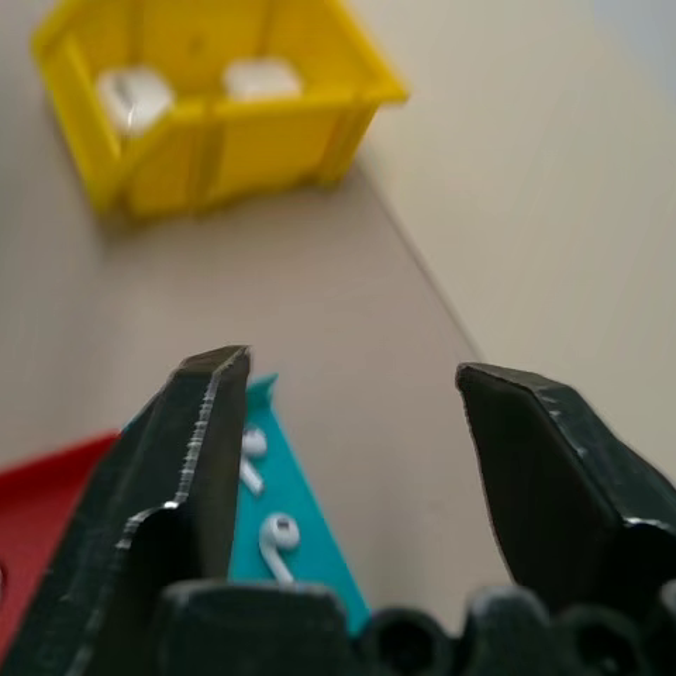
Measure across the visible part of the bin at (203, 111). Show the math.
True size ~ 17.2 cm
Edge pixels: (55, 111), (375, 111)
Size in the image = 375 - 55 = 320 px
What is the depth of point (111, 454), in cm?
6.5
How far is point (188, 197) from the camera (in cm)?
28.4
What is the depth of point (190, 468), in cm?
6.2
